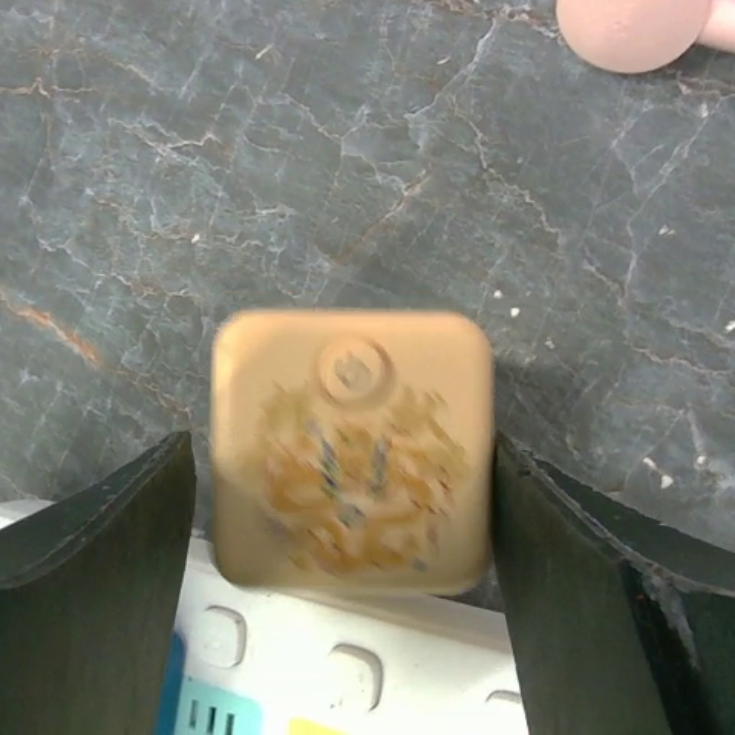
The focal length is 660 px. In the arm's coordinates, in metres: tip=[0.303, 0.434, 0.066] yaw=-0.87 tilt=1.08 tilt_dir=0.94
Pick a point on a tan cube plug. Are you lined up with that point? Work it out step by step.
Tan cube plug: at (351, 398)
Spot straight below the gripper: (338, 444)
Offset right in the image ≈ 0.012 m
Offset up in the image ≈ 0.008 m
Image right, in the arm's axes = (cos(yaw), sin(yaw)) = (cos(-0.87), sin(-0.87)) = (0.645, -0.764)
Image up, in the arm's axes = (-sin(yaw), cos(yaw)) = (0.764, 0.645)
Move = offset right * image right + offset up * image up = 0.012 * (0.645, -0.764) + 0.008 * (0.764, 0.645) = (0.014, -0.004) m
New position = tip + move = (0.303, 0.434) + (0.014, -0.004) = (0.317, 0.430) m
Length of the move = sqrt(0.014^2 + (-0.004)^2) = 0.015 m
Lined up (within 0.02 m)? 0.015 < 0.02, so yes
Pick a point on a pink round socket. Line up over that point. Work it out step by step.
Pink round socket: at (627, 34)
Spot straight below the gripper: (338, 444)
Offset right in the image ≈ 0.066 m
Offset up in the image ≈ 0.106 m
Image right, in the arm's axes = (cos(yaw), sin(yaw)) = (cos(-0.87), sin(-0.87)) = (0.645, -0.764)
Image up, in the arm's axes = (-sin(yaw), cos(yaw)) = (0.764, 0.645)
Move = offset right * image right + offset up * image up = 0.066 * (0.645, -0.764) + 0.106 * (0.764, 0.645) = (0.124, 0.018) m
New position = tip + move = (0.303, 0.434) + (0.124, 0.018) = (0.427, 0.452) m
Length of the move = sqrt(0.124^2 + 0.018^2) = 0.125 m
Lined up to begin with (within 0.02 m)? 0.125 >= 0.02, so no
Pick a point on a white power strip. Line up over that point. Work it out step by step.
White power strip: at (391, 665)
Spot straight below the gripper: (338, 444)
Offset right in the image ≈ 0.002 m
Offset up in the image ≈ -0.054 m
Image right, in the arm's axes = (cos(yaw), sin(yaw)) = (cos(-0.87), sin(-0.87)) = (0.645, -0.764)
Image up, in the arm's axes = (-sin(yaw), cos(yaw)) = (0.764, 0.645)
Move = offset right * image right + offset up * image up = 0.002 * (0.645, -0.764) + (-0.054) * (0.764, 0.645) = (-0.040, -0.036) m
New position = tip + move = (0.303, 0.434) + (-0.040, -0.036) = (0.263, 0.398) m
Length of the move = sqrt((-0.040)^2 + (-0.036)^2) = 0.054 m
Lined up to begin with (within 0.02 m)? 0.054 >= 0.02, so no
